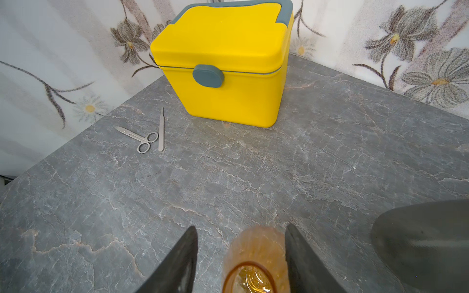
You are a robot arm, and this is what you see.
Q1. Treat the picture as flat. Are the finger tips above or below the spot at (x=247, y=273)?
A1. Above

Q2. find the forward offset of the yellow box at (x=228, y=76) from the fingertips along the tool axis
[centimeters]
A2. 20.4 centimeters

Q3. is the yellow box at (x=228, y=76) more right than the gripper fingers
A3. No

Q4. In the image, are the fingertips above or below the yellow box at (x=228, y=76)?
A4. Below

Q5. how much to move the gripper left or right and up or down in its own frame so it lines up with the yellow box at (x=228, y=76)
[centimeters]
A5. 1.6 centimeters left, 6.0 centimeters up

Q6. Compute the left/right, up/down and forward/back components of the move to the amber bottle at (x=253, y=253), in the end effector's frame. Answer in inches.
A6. 0.8 inches right, 5.7 inches down, 3.1 inches forward

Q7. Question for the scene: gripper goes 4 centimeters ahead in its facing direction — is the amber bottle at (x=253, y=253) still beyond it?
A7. Yes

